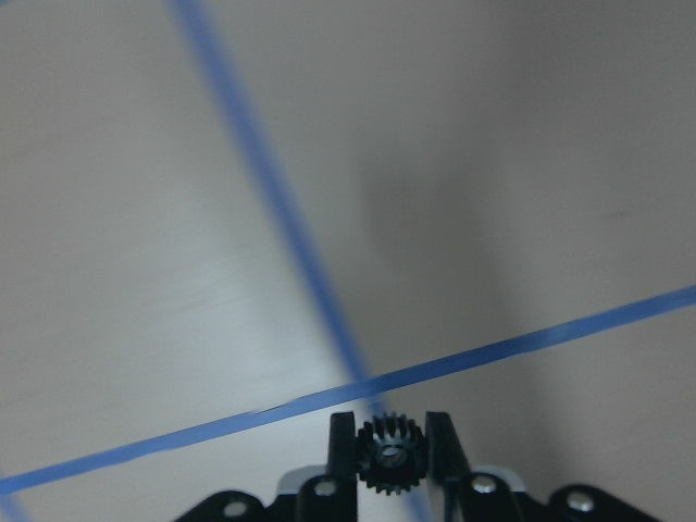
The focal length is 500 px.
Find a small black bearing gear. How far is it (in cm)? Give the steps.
Pixel: (393, 454)
Edges: (358, 454), (425, 454)
Apparent span = 425 - 358 = 67 px
True span ~ 1.8 cm
Distance from the camera = focal length * true span / apparent span = 500 * 1.8 / 67 = 13.4 cm
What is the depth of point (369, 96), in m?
0.245
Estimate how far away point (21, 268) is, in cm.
28.0
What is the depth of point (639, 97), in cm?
23.7
